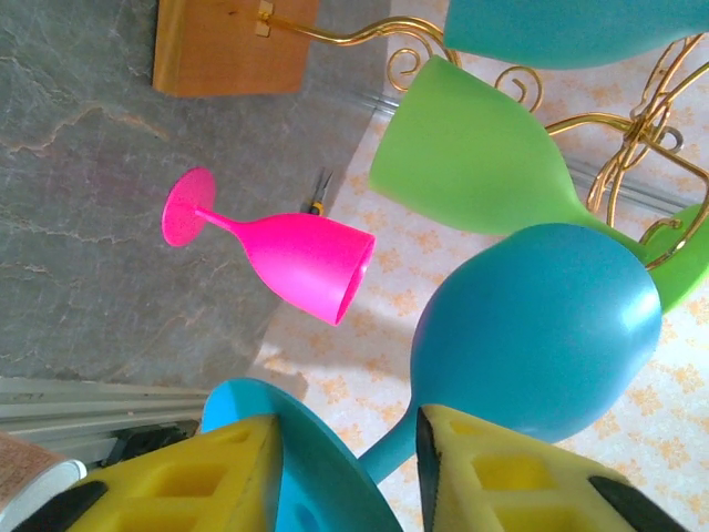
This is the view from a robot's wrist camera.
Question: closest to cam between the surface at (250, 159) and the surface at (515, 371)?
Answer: That's the surface at (515, 371).

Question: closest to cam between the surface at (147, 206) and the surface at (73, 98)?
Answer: That's the surface at (73, 98).

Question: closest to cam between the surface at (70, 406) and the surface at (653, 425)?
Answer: That's the surface at (70, 406).

